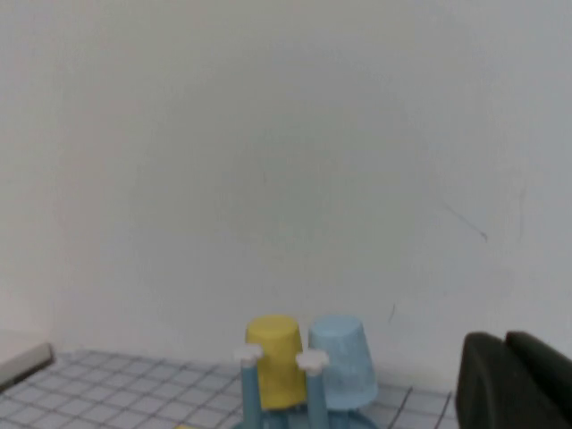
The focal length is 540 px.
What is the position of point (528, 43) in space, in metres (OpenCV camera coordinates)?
(0.221, -0.159, 0.483)

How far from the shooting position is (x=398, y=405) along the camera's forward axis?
22.73 inches

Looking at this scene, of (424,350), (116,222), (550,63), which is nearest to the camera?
(550,63)

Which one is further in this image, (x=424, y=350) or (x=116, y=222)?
(x=116, y=222)

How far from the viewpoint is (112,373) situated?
710 millimetres

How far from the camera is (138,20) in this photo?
2.066 feet

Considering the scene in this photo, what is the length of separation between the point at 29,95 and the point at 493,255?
60.6cm

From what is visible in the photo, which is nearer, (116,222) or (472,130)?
(472,130)

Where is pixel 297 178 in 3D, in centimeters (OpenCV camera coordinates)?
(2.0, -4.8, 60.2)

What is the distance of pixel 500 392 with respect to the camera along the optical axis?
8.8cm

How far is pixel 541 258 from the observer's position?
0.524 metres

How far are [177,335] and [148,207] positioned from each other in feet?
0.584

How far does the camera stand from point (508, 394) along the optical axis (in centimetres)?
8.7

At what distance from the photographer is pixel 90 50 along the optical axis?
2.188ft

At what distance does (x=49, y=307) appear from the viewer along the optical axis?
0.811 metres

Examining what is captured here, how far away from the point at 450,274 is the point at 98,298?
48.0 centimetres

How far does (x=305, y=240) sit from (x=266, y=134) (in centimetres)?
12.8

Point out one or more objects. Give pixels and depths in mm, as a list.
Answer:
- cup [345, 362]: 481 mm
